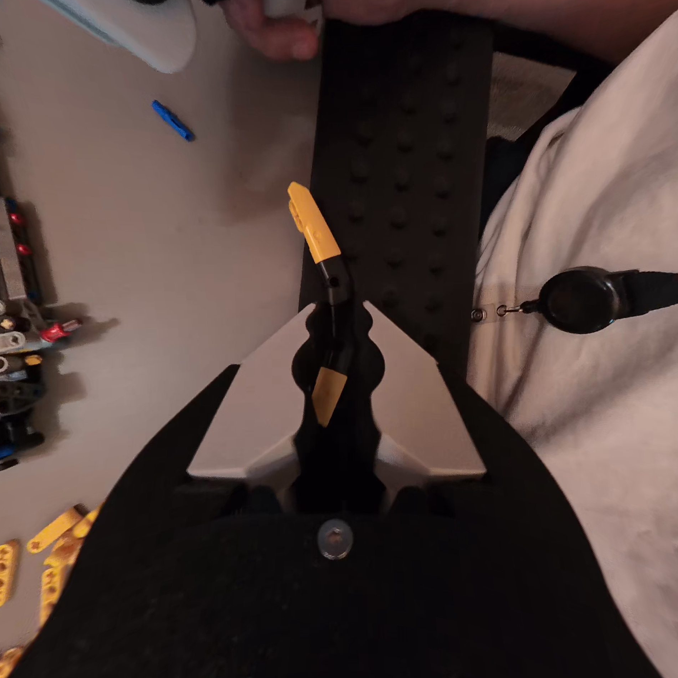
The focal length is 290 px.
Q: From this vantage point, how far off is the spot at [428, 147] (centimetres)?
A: 16.0
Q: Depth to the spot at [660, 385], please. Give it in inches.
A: 4.7
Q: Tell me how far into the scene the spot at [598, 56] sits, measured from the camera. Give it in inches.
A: 8.1
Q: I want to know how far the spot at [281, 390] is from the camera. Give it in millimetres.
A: 86
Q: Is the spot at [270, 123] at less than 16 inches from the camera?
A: yes
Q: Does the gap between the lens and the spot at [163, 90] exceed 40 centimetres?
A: no
